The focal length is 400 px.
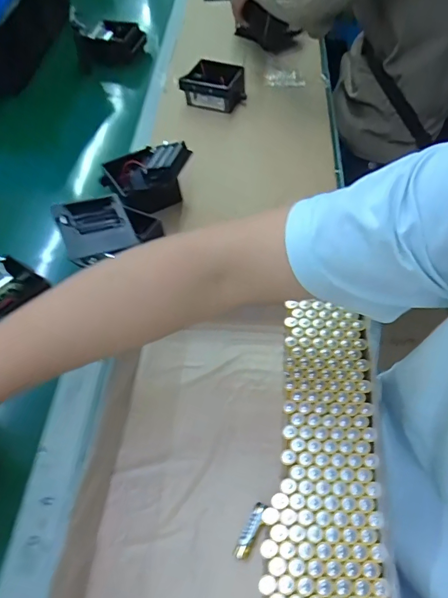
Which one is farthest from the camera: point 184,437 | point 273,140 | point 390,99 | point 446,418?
point 390,99

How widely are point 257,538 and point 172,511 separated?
0.08m

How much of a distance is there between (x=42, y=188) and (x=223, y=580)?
1107 mm

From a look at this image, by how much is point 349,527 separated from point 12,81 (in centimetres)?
105.0

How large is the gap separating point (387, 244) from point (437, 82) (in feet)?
2.64

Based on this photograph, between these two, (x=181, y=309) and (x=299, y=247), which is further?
(x=181, y=309)

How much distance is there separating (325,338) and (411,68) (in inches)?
28.20

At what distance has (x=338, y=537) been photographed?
0.883 feet

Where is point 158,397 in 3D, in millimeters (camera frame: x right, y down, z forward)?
(-68, 111, 425)

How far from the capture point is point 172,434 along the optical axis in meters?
0.40

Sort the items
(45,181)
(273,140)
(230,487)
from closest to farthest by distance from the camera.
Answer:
1. (230,487)
2. (273,140)
3. (45,181)

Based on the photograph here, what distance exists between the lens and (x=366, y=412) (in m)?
0.34

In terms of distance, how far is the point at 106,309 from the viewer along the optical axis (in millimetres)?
334

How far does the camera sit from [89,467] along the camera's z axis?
34.0 cm

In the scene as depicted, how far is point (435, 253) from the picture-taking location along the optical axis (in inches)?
9.27

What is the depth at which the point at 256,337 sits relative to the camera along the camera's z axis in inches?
17.60

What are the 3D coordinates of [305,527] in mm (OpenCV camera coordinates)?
(64, 181, 277)

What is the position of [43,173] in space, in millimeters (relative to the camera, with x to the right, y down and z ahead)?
(-442, -290, 1172)

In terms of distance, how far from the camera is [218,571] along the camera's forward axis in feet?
0.99

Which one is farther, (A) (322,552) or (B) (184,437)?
(B) (184,437)

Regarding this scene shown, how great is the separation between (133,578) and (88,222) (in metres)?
0.41

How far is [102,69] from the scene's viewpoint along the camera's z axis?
993 millimetres

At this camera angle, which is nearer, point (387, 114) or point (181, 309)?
point (181, 309)
